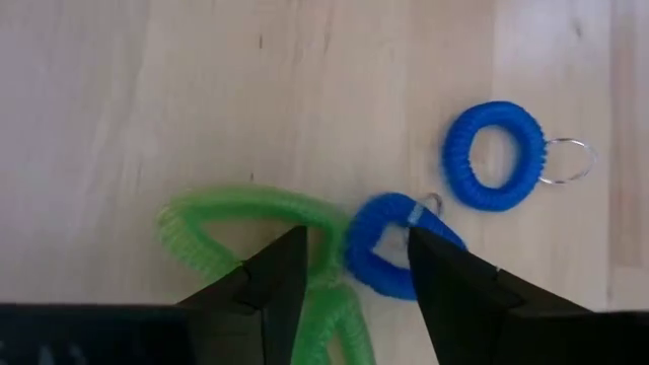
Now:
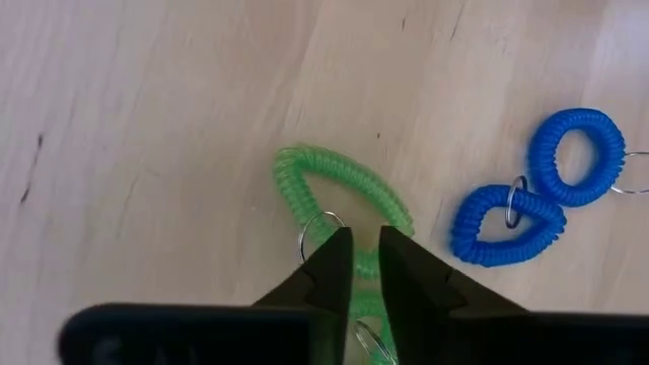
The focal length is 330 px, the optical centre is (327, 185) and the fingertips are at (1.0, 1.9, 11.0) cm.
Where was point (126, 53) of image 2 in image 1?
out of view
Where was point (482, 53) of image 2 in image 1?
[366, 59]
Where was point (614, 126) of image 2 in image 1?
[527, 115]
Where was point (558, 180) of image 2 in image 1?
[478, 186]
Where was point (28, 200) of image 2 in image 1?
out of view
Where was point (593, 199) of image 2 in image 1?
[522, 198]
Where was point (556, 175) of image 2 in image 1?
[475, 181]
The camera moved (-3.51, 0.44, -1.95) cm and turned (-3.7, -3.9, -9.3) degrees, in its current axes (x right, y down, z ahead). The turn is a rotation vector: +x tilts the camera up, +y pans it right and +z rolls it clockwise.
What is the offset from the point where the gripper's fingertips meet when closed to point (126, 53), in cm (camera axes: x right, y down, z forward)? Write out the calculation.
Same point in image 1: out of view, so can't triangulate
Estimated depth ≈ 9.9 cm
Right of the camera = (x - centre x) * depth / focal length = (126 - 327) * 9.9 / 330 = -6.0 cm
Down from the camera = (y - centre y) * depth / focal length = (53 - 185) * 9.9 / 330 = -4.0 cm
Offset = (right, down, depth) - fingertips = (-6.0, -4.0, 9.9) - (1.0, 1.9, 11.0) = (-7.0, -5.9, -1.1) cm
Between the fingers? no
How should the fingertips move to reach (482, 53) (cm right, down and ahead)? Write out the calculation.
Same point in image 1: (366, 59)
Lens distortion: small
Corrected for the turn = (366, 59) rotated by (3.7, 3.9, 9.3) degrees = (413, 42)
Disparity in x = 413 - 482 = -69 px
Pixels from centre = 413 - 327 = 86 px
Depth = (focal length * move right - pixels from centre * move ahead) / disparity = (330 * (-3.51) - 86 * (-1.95)) / (-69) = (-1158.3 - (-167.7)) / (-69) = -990.6 / (-69) = 14.4 cm
Right of the camera = (x - centre x) * depth / focal length = (482 - 327) * 14.4 / 330 = 6.8 cm
Down from the camera = (y - centre y) * depth / focal length = (53 - 185) * 14.4 / 330 = -5.8 cm
Offset = (right, down, depth) - fingertips = (6.8, -5.8, 14.4) - (1.0, 1.9, 11.0) = (5.8, -7.7, 3.4) cm
Between the fingers? no
